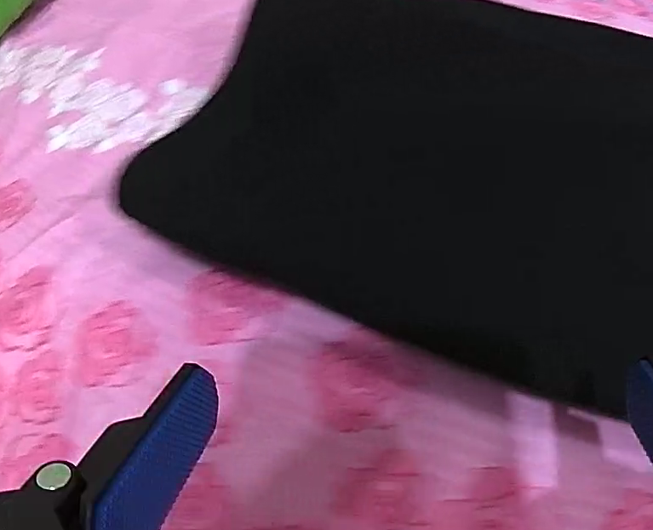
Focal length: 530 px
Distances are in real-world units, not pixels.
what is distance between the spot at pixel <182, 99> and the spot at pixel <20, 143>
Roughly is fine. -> around 10cm
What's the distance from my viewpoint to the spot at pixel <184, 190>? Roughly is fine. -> around 19cm
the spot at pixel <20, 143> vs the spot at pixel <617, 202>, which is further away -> the spot at pixel <20, 143>
